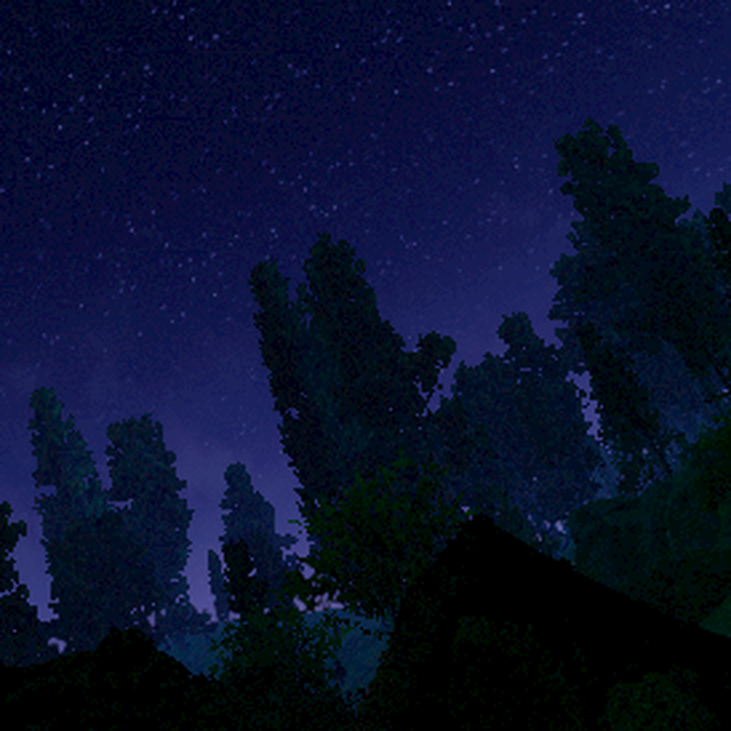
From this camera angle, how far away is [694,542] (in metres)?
70.7

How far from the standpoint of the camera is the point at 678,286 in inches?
3296

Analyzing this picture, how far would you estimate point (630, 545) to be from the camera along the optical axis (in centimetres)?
7685

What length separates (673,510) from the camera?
242ft

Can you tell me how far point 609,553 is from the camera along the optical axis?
3007 inches

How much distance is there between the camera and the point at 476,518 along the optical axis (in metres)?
21.4
